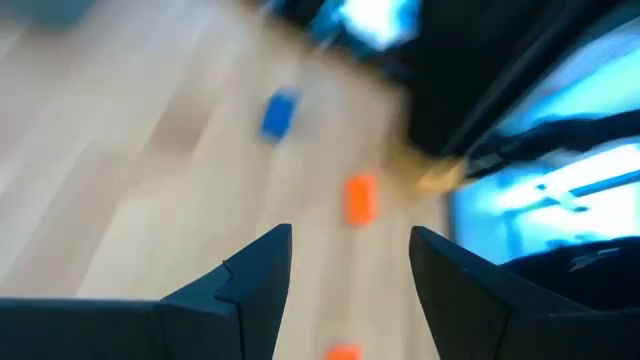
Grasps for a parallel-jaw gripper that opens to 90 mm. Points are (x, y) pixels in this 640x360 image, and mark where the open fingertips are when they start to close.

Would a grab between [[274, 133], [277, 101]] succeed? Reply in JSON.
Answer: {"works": false, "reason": "too_narrow"}

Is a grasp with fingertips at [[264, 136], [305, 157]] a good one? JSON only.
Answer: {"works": false, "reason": "slips"}

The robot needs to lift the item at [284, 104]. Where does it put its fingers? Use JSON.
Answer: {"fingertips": [[258, 108], [293, 126]]}

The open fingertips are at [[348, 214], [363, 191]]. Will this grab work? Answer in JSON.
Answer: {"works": false, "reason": "too_narrow"}

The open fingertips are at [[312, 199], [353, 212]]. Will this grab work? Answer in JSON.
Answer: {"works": false, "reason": "finger_hits_object"}

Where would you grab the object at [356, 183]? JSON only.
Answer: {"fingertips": [[334, 173], [376, 212]]}

